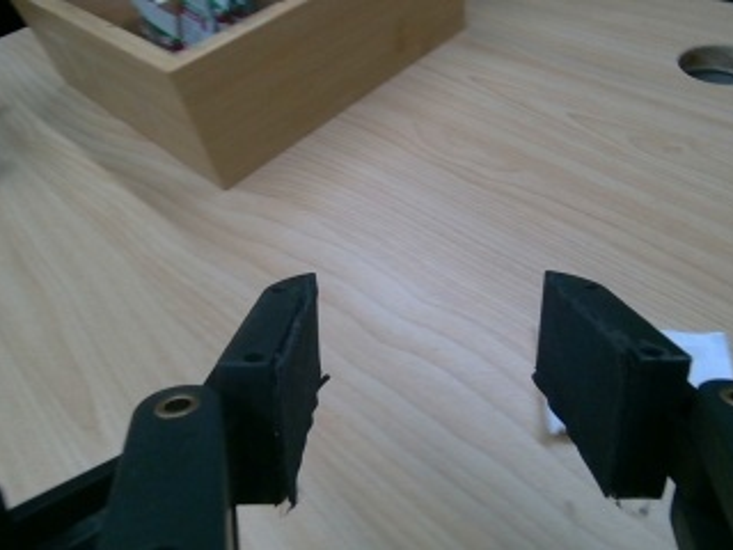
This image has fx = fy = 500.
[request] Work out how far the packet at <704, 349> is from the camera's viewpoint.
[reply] About 188 millimetres
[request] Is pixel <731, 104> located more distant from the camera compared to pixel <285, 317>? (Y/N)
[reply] Y
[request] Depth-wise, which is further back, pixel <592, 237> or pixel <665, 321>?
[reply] Pixel <592, 237>
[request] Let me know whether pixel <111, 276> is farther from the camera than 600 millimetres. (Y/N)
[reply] N
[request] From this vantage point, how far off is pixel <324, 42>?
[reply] About 292 millimetres
